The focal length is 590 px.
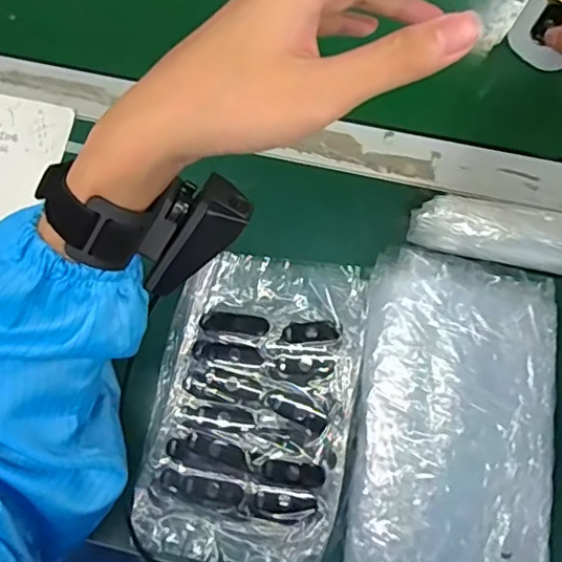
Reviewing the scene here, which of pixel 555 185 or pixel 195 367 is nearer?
pixel 195 367

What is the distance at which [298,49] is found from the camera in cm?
23.0

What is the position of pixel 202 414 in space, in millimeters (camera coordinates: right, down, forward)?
(-54, 92, 409)

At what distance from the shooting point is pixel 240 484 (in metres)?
0.40

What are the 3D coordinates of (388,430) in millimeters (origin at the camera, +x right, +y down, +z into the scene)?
(68, 95, 394)

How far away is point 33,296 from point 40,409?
6.4 cm

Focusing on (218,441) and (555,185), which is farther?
(555,185)

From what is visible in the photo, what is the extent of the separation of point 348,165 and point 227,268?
0.13 m

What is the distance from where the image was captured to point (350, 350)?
40.8 cm

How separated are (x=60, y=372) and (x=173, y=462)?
139 mm

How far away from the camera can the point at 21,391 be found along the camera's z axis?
0.28m

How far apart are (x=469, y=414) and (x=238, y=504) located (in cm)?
16.1

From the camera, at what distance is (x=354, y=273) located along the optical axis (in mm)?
423

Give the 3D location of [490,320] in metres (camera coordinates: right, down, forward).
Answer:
(0.139, 0.026, 0.411)

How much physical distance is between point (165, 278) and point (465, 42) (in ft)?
0.58

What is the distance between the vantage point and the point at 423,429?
39.6 centimetres

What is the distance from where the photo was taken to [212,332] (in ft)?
1.38

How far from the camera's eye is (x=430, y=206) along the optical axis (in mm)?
422

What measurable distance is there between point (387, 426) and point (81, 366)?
0.20 m

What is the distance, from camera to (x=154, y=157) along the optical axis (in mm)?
232

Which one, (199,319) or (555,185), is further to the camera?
(555,185)
